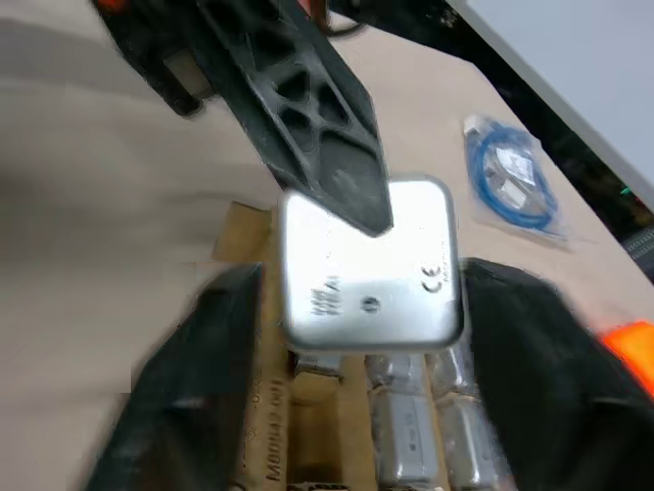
The spot at pixel column 302, row 107 is how far from the camera, in inches? Answer in JSON.
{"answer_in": 3.4}

What's the camera depth reading for the spot at pixel column 312, row 46, in inches? Answer in JSON.
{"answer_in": 3.4}

What is the distance between the camera and the spot at pixel column 370, row 338, in inches? Answer in JSON.
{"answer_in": 3.5}

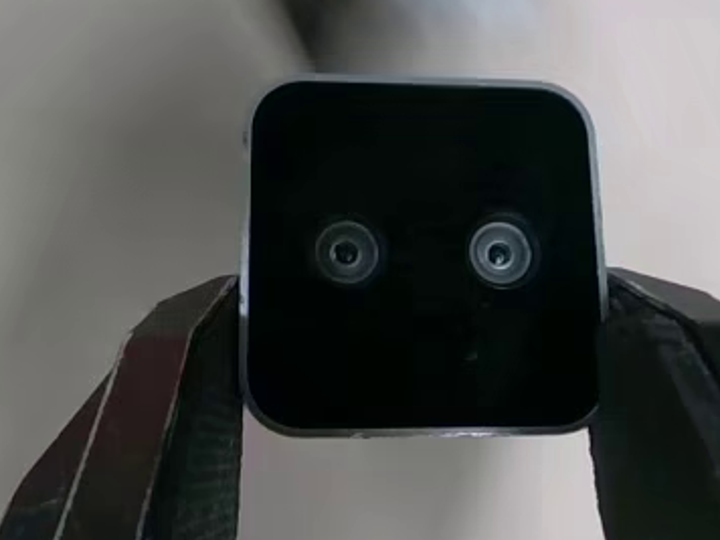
The spot at pixel column 172, row 478 is how far from the camera, in inches? Answer in JSON.
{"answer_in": 2.6}

What's the camera depth reading for the spot at pixel column 191, row 439, in inches? Answer in JSON.
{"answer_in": 2.8}

What is the distance between the camera and the spot at pixel column 385, row 174, in inches? Answer in JSON.
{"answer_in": 3.8}

